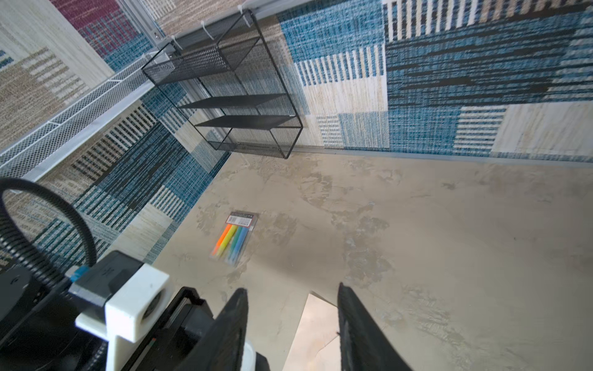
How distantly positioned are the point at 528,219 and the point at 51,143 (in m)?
0.983

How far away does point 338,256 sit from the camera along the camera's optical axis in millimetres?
447

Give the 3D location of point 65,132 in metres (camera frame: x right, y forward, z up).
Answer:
(-0.541, 0.495, 0.112)

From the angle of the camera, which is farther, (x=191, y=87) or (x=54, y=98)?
(x=191, y=87)

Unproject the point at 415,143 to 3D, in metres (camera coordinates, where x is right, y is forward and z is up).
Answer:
(0.314, 0.535, 0.095)

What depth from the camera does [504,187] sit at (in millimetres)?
406

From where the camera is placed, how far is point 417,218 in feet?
1.415

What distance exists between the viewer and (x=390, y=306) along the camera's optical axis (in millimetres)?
362

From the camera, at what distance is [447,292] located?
0.345 meters

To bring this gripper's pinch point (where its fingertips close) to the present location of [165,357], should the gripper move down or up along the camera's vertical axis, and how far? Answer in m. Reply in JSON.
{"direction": "down", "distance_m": 0.080}

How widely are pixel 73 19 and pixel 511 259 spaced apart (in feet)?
3.383

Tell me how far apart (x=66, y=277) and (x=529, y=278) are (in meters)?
0.552

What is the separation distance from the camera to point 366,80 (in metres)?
0.477

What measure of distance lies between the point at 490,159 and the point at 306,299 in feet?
1.596

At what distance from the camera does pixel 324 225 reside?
502 millimetres

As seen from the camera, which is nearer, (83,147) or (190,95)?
(83,147)

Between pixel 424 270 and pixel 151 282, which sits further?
pixel 424 270

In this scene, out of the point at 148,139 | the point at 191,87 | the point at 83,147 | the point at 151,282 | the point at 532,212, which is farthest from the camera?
the point at 191,87

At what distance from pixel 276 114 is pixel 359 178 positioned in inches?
12.06

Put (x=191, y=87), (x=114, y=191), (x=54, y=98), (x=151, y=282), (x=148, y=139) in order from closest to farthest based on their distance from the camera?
(x=151, y=282) < (x=54, y=98) < (x=114, y=191) < (x=148, y=139) < (x=191, y=87)

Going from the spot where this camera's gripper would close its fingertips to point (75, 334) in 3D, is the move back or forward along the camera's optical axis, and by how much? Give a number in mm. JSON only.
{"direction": "forward", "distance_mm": 80}

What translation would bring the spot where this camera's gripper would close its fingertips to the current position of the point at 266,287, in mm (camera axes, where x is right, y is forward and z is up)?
(-59, 372, -168)

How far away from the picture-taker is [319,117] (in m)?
0.615

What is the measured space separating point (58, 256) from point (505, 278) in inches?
37.80

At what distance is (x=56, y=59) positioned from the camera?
49.4 centimetres

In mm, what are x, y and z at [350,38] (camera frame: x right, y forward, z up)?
(118, 428, 276)

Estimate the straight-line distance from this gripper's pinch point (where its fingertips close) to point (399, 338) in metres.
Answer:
0.346
